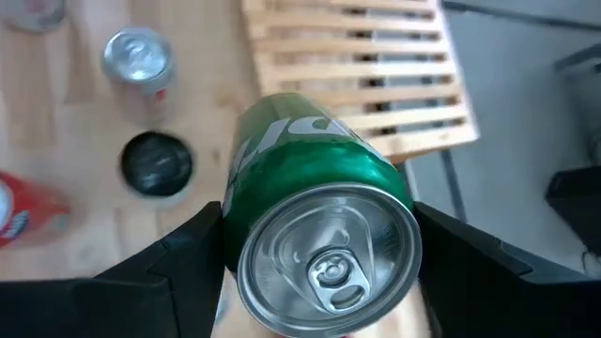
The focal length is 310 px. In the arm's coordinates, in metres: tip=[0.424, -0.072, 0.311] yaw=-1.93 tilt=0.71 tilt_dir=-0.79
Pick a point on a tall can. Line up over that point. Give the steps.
Tall can: at (324, 242)
Going straight down, the gripper lands at: (328, 218)
Error right in the image ~ -0.013 m
Error up in the image ~ -0.009 m
Image right, in the arm's axes = (cos(yaw), sin(yaw)) = (cos(-1.93), sin(-1.93)) = (-0.352, -0.936)
Image up, in the arm's axes = (-sin(yaw), cos(yaw)) = (0.936, -0.352)
Move = error right * image right + error up * image up = -0.013 * (-0.352, -0.936) + (-0.009) * (0.936, -0.352) = (-0.004, 0.015) m
Target = tip + move = (0.424, -0.072) + (-0.004, 0.015) = (0.420, -0.057) m
Length of the move = sqrt((-0.004)**2 + 0.015**2) = 0.016 m
Already lined up (within 0.02 m)? 0.016 < 0.02, so yes
